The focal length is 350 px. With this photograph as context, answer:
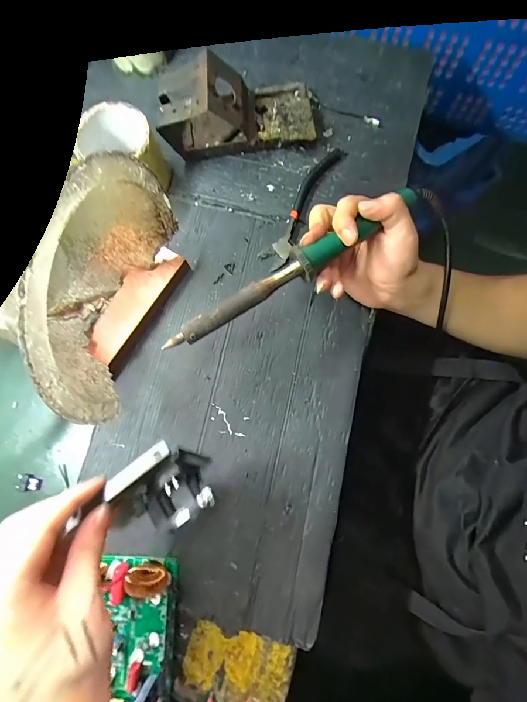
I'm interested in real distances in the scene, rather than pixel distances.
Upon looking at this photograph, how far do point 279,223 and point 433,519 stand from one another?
0.373 meters

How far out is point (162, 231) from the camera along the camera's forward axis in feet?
1.171

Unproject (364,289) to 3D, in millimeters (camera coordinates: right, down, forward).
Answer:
(103, -63, 359)

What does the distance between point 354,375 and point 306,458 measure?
0.324 ft

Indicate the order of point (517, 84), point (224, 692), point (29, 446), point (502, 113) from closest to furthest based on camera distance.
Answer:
1. point (224, 692)
2. point (29, 446)
3. point (517, 84)
4. point (502, 113)

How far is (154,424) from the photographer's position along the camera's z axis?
365 millimetres

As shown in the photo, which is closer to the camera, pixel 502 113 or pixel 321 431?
pixel 321 431

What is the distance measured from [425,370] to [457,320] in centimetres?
10.5

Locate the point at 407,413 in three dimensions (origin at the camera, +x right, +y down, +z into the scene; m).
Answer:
(0.190, 0.082, 0.464)

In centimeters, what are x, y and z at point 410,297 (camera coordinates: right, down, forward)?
(14.5, -5.3, 34.7)

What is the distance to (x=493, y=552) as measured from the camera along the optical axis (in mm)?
320

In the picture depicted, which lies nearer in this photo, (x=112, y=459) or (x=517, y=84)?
(x=112, y=459)

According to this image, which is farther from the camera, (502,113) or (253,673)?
(502,113)

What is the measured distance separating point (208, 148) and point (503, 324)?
0.386 meters

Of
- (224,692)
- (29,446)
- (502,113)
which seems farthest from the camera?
(502,113)

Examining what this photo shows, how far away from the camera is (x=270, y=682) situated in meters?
0.311

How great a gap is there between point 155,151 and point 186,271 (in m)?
0.135

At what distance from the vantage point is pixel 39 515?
229mm

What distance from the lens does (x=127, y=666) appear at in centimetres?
31.5

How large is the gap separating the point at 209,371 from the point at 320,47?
440mm

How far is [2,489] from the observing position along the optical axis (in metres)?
0.354

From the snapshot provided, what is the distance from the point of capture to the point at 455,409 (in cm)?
42.4

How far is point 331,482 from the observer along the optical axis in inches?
13.49
